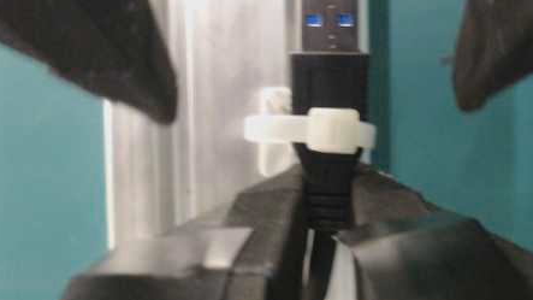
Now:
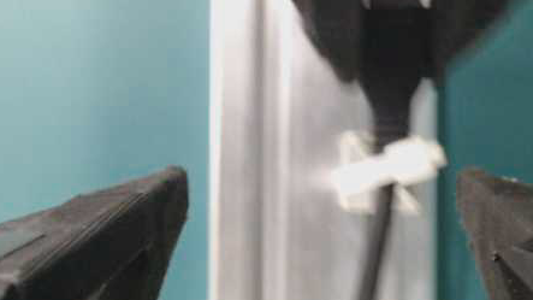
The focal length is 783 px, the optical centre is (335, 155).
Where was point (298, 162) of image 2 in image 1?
[232, 134]
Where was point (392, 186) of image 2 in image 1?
moved
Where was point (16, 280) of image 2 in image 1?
on the gripper
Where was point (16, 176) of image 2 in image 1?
out of view
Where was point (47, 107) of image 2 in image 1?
out of view
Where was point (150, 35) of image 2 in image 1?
out of view
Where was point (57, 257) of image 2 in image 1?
on the gripper
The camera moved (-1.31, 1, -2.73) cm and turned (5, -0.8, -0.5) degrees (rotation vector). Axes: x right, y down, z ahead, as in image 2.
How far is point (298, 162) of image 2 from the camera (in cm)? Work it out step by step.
Match in image 1: (232, 134)
Lens distortion: small
With the camera's turn undone = (232, 134) rotated by (-5, 0.8, 0.5) degrees = (243, 202)
Parallax in x = 243 - 298 = -55 px
Pixels from centre = 243 - 335 = -92 px
Depth = (focal length * move right - pixels from centre * move ahead) / parallax = (783 * (-1.31) - (-92) * (-2.73)) / (-55) = (-1025.73 - 251.16) / (-55) = -1276.89 / (-55) = 23.2 cm
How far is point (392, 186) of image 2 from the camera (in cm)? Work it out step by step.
Match in image 1: it moved, so can't triangulate
Depth by eye ~ 17.5 cm
